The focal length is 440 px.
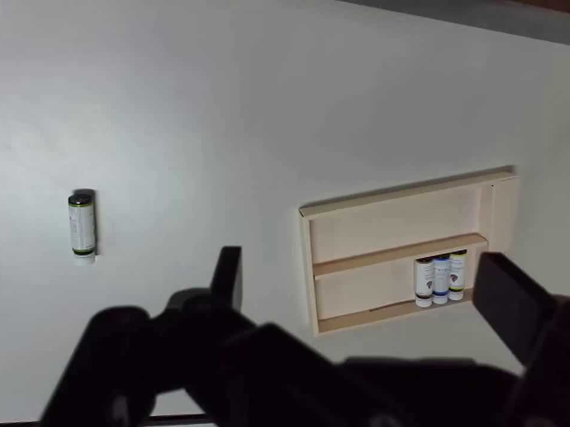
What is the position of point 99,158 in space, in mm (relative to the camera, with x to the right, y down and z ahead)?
(-196, -58, 458)

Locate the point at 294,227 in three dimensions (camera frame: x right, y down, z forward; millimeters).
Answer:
(11, 17, 543)

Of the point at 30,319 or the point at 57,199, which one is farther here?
the point at 30,319

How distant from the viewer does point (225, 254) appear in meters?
0.144

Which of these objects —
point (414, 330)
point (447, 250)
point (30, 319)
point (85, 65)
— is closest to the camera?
point (85, 65)

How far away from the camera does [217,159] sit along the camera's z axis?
19.19 inches

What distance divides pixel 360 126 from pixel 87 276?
365 millimetres

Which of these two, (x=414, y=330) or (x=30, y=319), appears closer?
(x=30, y=319)

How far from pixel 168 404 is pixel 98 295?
0.656ft

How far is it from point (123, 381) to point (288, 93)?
1.395 ft

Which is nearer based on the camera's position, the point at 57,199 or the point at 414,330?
the point at 57,199

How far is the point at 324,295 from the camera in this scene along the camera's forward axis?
1.933 feet

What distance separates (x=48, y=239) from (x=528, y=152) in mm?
596

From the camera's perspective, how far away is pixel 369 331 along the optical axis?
2.074 ft

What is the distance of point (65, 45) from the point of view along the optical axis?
1.346 ft

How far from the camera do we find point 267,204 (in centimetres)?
52.4

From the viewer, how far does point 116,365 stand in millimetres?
90

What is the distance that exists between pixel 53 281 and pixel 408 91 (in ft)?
1.525

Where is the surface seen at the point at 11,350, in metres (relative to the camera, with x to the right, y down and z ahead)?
(-0.329, 0.166, 0.520)

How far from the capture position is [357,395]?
7.5cm

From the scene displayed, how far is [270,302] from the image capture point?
1.897 ft

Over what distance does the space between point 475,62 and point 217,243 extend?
0.370 meters

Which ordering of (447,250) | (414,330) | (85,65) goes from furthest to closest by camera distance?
1. (414,330)
2. (447,250)
3. (85,65)
